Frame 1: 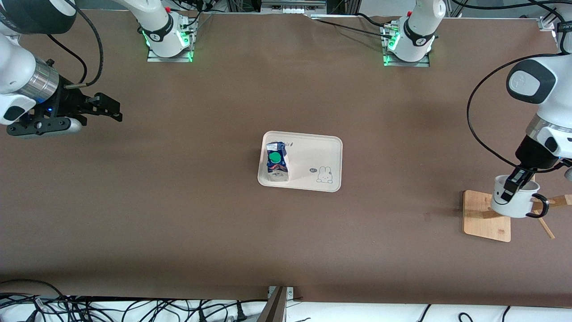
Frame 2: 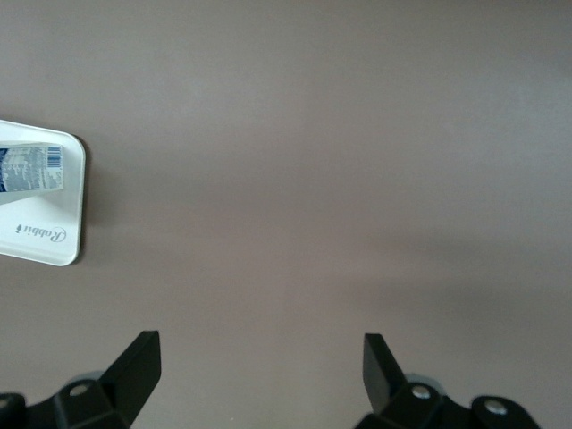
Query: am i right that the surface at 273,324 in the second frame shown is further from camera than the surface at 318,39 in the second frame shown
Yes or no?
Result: yes
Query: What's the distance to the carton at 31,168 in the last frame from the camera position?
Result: 49.0 cm
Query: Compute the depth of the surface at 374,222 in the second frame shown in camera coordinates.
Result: 52.4 cm
